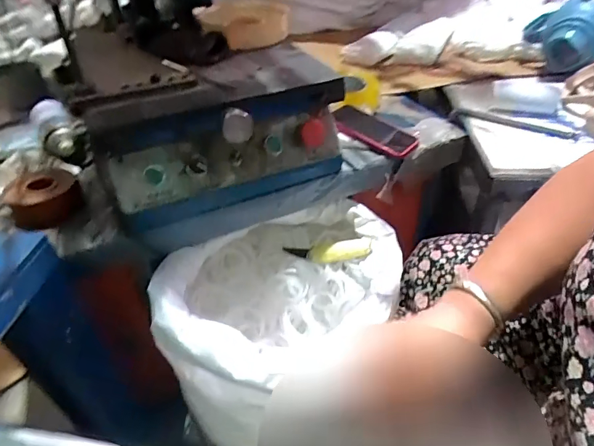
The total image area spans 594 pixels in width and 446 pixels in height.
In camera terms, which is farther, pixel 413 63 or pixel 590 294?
pixel 413 63

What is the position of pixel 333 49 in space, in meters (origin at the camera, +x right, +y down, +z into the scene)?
(0.102, -0.489, 1.194)

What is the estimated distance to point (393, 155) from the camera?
0.722 meters

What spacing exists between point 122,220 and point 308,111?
12.41 inches

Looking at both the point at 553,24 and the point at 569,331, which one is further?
the point at 553,24

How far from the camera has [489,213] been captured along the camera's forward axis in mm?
717

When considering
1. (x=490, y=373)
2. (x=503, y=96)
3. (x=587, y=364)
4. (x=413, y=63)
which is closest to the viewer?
(x=587, y=364)

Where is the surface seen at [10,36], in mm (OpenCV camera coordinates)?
(-1500, -977, 2264)

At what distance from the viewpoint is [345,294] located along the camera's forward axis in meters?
0.704

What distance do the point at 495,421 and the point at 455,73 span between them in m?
0.789

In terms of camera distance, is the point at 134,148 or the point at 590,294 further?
the point at 134,148

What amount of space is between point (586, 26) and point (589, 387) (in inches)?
33.52

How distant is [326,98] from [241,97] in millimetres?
131

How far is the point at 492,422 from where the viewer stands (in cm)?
36.0

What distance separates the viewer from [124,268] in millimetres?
614

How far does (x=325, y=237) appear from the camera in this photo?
32.21 inches

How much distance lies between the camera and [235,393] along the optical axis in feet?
1.723

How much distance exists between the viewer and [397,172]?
0.736 meters

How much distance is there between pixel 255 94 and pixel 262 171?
0.127 meters

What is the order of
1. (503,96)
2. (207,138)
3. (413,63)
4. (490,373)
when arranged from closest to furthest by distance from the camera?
(490,373), (207,138), (503,96), (413,63)

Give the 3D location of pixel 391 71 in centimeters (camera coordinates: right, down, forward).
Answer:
(22.2, -35.7, 98.9)

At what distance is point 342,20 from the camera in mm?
1251

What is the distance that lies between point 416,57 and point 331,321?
0.681 m
